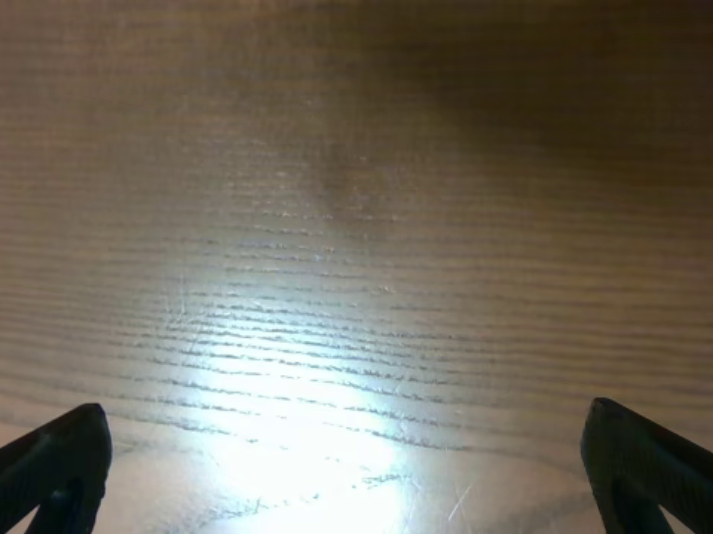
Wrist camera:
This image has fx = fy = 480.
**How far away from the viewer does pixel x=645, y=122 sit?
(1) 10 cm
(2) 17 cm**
2

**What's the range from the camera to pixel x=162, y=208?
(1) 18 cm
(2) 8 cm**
1

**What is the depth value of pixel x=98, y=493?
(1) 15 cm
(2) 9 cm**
2

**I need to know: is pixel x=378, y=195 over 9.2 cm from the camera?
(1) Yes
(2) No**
1

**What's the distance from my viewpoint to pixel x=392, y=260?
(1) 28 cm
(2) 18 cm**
2

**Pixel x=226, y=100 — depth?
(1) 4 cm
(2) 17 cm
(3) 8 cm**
2

